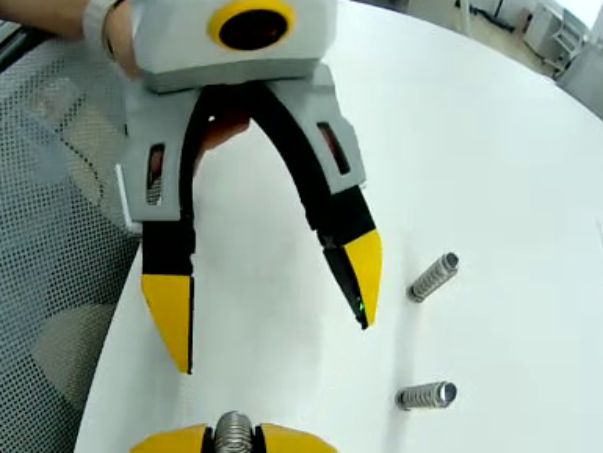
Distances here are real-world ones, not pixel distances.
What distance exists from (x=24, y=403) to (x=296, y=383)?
20.8cm

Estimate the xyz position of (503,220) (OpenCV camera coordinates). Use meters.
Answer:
(0.220, -0.014, 0.309)

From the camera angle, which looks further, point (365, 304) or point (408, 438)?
point (408, 438)

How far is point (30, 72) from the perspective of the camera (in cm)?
16.4

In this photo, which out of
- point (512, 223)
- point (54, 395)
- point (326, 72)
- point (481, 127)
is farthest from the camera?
point (481, 127)

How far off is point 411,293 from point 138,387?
8.43 inches

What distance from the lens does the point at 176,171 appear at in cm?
12.9

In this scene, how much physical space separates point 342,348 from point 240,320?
7.5 centimetres

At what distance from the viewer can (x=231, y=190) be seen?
0.279 m

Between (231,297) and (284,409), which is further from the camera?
(231,297)

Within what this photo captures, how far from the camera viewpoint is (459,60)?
0.505 m

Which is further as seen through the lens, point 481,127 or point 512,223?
point 481,127

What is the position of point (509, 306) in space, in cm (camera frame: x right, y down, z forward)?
(19.8, 6.4, 25.7)

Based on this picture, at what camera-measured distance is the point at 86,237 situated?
24.5 cm

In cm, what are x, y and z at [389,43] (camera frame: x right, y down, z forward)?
(16.0, -30.8, 48.4)

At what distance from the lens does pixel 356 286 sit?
0.157m

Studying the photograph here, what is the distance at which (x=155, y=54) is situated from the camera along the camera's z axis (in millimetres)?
97

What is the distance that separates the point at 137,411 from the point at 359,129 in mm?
330

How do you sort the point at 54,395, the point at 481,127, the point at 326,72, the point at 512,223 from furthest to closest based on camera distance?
the point at 481,127 > the point at 512,223 > the point at 54,395 > the point at 326,72

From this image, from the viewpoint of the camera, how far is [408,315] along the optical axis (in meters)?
0.240

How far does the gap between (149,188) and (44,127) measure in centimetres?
16.1

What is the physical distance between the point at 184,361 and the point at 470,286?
0.793 ft

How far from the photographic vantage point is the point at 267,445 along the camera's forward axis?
0.270 feet
